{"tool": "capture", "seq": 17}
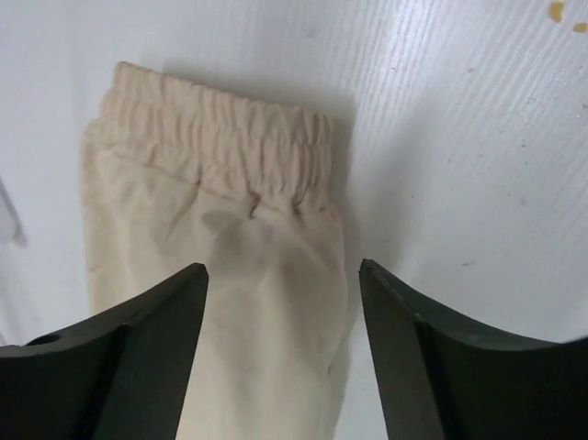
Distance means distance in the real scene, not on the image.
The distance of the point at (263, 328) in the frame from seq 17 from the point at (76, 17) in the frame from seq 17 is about 24 centimeters.
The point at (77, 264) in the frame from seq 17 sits 35 centimeters from the camera.
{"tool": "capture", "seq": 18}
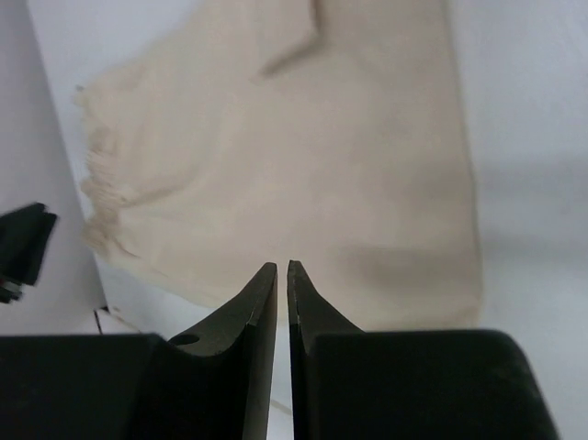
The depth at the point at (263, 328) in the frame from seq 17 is 20 centimeters.
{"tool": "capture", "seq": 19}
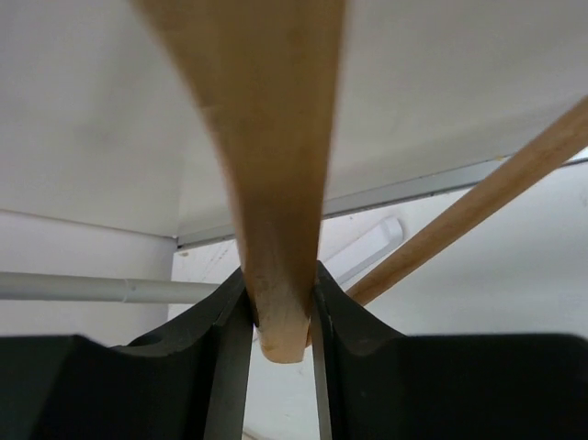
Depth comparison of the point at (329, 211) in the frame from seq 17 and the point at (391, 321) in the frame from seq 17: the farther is the point at (329, 211) in the frame from seq 17.
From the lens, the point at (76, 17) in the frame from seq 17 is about 24 centimeters away.
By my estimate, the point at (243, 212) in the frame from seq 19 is 9 centimeters from the camera.
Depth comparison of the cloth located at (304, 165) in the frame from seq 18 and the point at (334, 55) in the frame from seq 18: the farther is the cloth located at (304, 165) in the frame from seq 18.
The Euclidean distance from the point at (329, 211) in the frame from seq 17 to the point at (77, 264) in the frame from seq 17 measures 29 centimeters.
